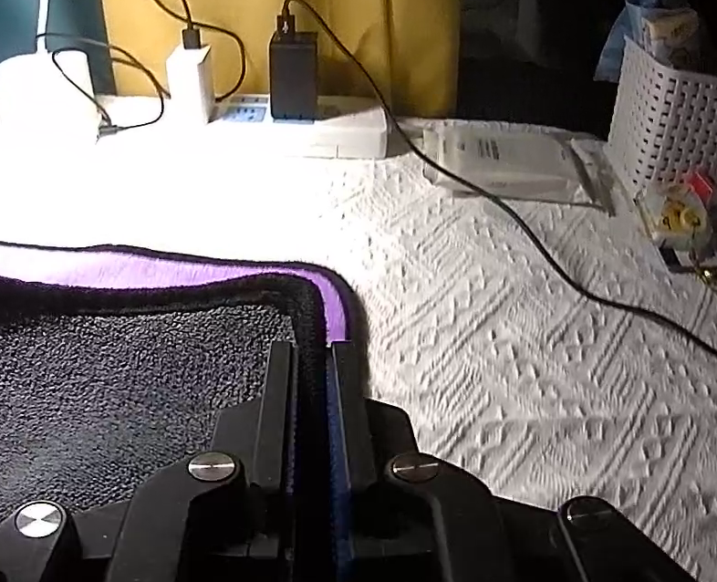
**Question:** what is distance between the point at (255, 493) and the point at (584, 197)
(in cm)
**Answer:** About 38.2cm

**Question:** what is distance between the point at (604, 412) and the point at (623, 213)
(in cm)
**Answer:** About 20.0cm

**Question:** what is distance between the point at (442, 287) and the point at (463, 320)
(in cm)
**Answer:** About 3.0cm

